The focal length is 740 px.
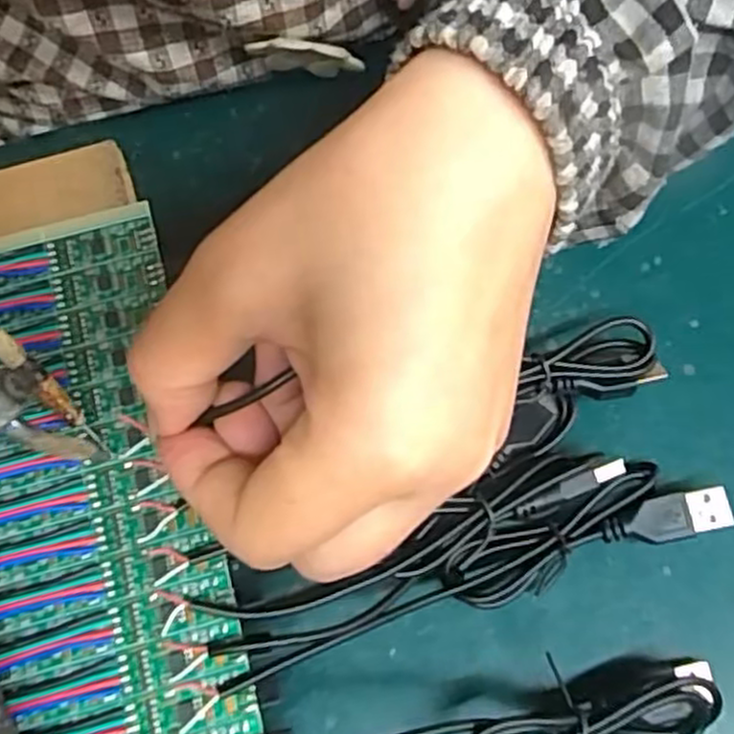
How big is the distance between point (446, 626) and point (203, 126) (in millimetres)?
195

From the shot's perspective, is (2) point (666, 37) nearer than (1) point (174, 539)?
Yes

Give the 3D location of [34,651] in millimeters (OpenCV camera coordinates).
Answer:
(-86, 73, 190)

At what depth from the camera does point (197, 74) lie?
25.4cm

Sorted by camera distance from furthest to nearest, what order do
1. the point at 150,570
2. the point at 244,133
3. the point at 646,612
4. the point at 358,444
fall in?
1. the point at 244,133
2. the point at 646,612
3. the point at 150,570
4. the point at 358,444

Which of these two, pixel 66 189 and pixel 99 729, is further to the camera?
pixel 66 189

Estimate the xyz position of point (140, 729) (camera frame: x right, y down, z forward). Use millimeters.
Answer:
(-57, 91, 185)

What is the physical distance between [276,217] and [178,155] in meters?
0.14

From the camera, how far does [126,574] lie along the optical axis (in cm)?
19.6

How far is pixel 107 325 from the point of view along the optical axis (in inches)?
8.50

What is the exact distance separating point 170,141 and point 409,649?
19.6cm

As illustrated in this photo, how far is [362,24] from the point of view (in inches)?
9.91

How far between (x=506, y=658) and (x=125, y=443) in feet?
0.43

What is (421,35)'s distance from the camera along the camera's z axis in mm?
159

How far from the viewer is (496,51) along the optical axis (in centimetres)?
15.1

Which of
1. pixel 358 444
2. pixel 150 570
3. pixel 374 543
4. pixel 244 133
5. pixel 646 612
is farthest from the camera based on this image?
pixel 244 133

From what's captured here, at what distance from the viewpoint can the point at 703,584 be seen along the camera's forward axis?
0.758 feet

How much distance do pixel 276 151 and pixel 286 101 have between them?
0.067ft

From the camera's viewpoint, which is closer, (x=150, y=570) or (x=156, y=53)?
(x=150, y=570)

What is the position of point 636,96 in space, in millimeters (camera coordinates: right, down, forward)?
(61, -62, 169)

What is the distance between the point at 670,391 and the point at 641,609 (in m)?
0.07

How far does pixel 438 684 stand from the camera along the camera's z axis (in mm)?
224

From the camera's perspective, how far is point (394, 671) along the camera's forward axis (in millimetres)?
223
